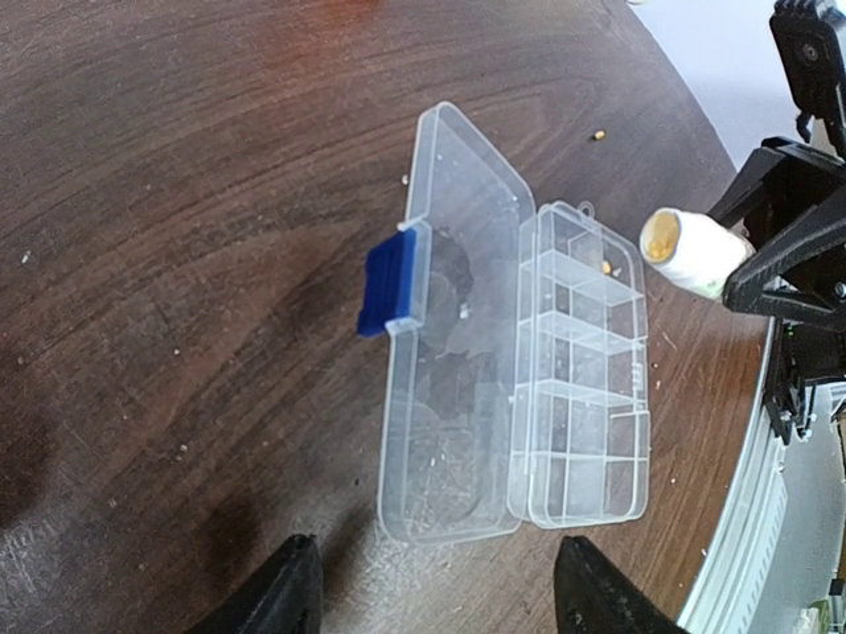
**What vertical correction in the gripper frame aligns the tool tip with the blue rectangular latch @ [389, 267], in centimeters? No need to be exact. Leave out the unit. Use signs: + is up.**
5

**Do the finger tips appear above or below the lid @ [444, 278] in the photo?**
below

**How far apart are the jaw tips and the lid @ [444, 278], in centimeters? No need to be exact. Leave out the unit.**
7

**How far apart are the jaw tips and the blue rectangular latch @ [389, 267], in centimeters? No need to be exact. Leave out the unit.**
7

